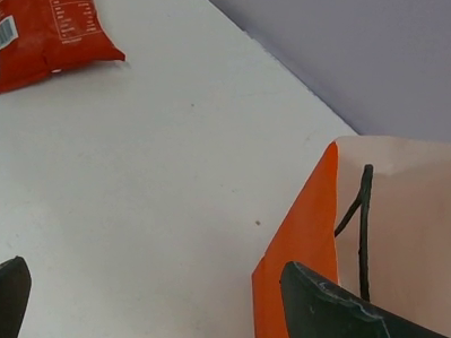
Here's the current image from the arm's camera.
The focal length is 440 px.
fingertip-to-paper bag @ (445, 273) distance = 28.5 cm
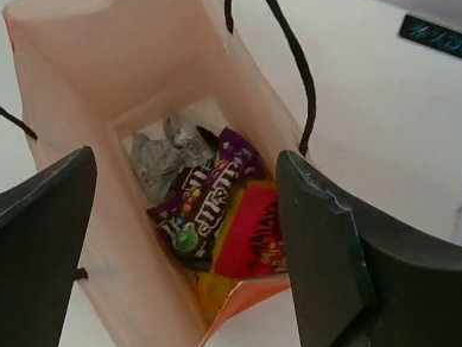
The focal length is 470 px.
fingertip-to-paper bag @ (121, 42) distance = 19.4 cm
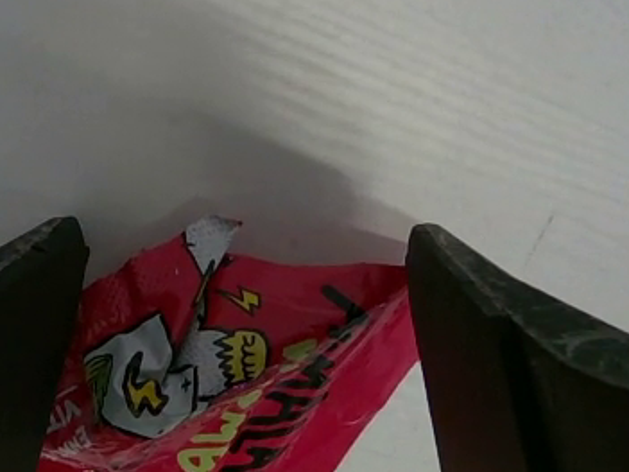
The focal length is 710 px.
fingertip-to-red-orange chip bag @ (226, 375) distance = 2.8 cm
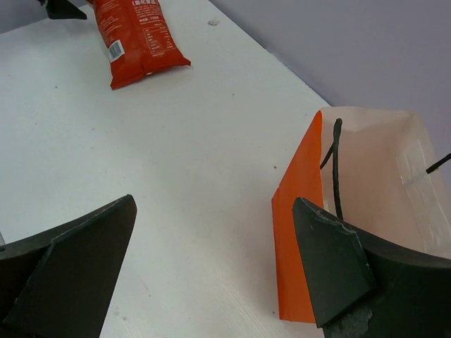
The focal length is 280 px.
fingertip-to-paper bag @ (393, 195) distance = 27.7 cm
